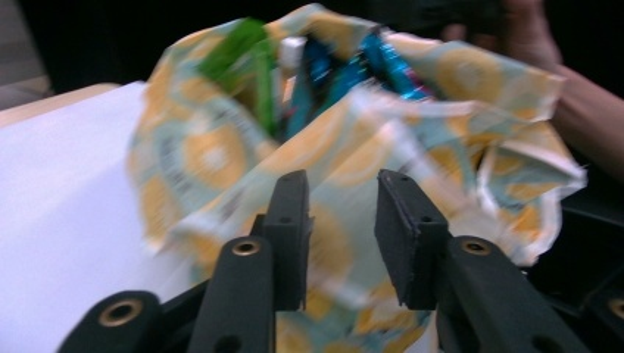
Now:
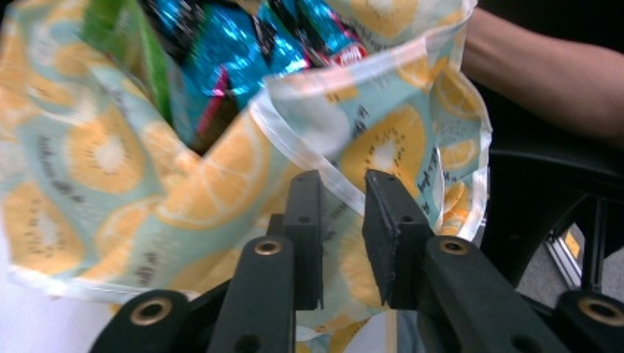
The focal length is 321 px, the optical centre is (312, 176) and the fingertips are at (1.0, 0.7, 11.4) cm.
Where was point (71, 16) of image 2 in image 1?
[199, 56]
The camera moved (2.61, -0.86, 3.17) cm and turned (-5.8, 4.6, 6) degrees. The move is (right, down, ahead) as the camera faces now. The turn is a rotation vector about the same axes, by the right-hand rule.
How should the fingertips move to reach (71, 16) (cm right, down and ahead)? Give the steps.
Match in image 1: (199, 56)
Lens distortion: small
Corrected for the turn = (199, 56) rotated by (5.8, -4.6, -6) degrees = (149, 28)
Shift in x = 149 - 71 = 78 px
Pixels from centre = 149 - 312 = -163 px
Depth = (focal length · move right - pixels from centre · move ahead) / shift = (321 · 2.61 - (-163) · 3.17) / 78 = (837.81 - (-516.71)) / 78 = 1354.52 / 78 = 17.4 cm
Right of the camera ≈ -13.2 cm
Down from the camera ≈ -8.8 cm
Offset = (right, down, depth) - fingertips = (-13.2, -8.8, 17.4) - (1.0, 0.7, 11.4) = (-14.2, -9.5, 6.0) cm
Between the fingers? no
